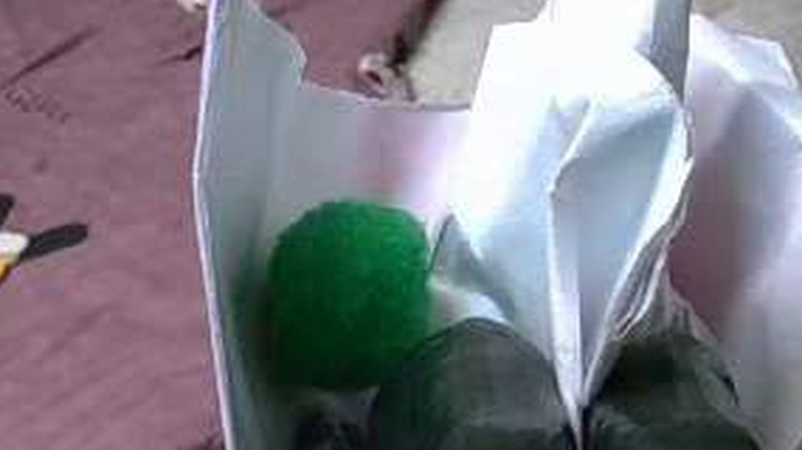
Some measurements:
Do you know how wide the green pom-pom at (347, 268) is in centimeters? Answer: 1.4 cm
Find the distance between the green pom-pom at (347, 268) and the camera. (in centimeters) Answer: 9.9 cm
